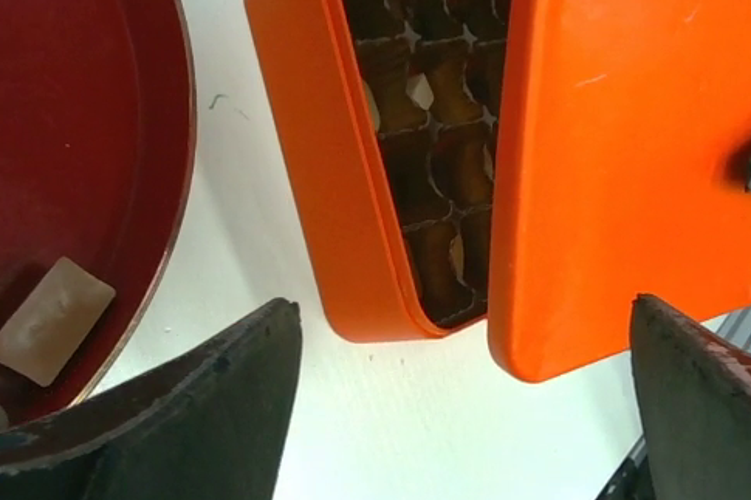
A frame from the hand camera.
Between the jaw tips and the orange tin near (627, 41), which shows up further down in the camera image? In the camera image, the jaw tips appear further down.
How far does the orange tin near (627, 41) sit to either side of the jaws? Maybe 2.2 in right.
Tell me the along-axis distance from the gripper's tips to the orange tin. Around 4.3 in to go.
